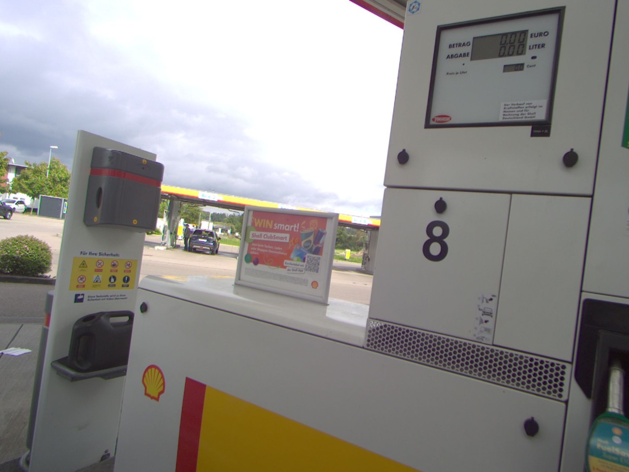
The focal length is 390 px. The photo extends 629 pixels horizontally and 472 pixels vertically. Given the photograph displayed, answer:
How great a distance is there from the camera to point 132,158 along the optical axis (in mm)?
2211

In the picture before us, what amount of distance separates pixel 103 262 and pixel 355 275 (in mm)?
14379

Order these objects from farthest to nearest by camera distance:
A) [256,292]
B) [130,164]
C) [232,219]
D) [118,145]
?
[256,292]
[118,145]
[130,164]
[232,219]

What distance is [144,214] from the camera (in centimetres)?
204

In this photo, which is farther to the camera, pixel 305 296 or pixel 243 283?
pixel 243 283

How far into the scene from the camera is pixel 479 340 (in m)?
8.47

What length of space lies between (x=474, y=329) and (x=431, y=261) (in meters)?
16.2

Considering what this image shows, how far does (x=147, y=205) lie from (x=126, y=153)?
0.34 meters

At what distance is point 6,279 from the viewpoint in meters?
7.94

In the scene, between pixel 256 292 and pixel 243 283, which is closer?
pixel 256 292

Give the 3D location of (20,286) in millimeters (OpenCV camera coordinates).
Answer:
(-5565, 940, 7652)

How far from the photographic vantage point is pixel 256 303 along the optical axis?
9.04m

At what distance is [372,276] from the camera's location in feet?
85.1

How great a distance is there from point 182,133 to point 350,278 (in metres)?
20.9

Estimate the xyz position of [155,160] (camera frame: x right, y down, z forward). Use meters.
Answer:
(-0.83, -0.38, 2.08)

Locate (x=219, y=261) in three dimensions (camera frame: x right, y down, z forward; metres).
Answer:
(-5.18, 1.38, 21.65)

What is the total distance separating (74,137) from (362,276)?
912 inches

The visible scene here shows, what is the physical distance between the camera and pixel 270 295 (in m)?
12.2

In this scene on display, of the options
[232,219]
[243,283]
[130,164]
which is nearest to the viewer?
[232,219]

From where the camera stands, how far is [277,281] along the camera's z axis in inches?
631

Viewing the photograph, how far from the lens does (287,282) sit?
16.5 m

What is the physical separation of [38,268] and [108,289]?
4.83 feet

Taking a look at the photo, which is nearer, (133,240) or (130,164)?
(130,164)
